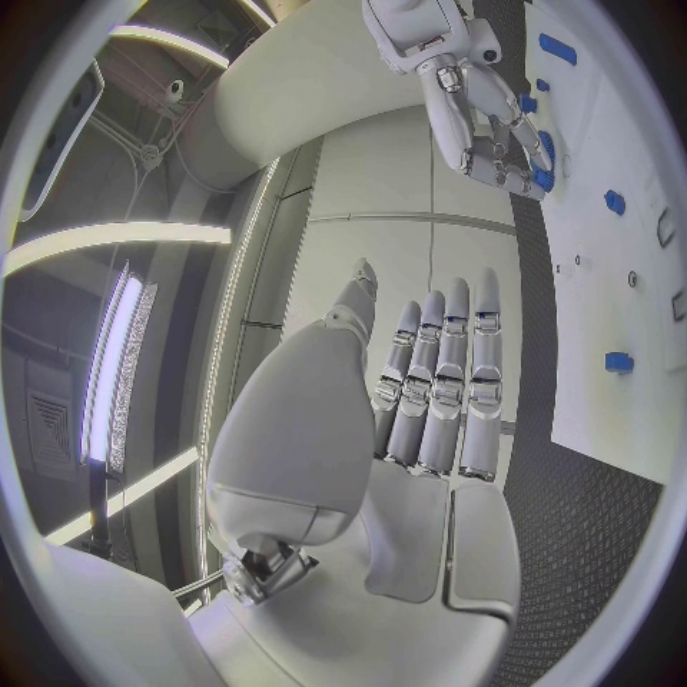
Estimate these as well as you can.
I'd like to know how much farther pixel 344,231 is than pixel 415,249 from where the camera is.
183 mm
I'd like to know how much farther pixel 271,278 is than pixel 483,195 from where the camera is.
880 mm
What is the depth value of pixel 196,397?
1197 mm
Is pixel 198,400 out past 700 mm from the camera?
yes
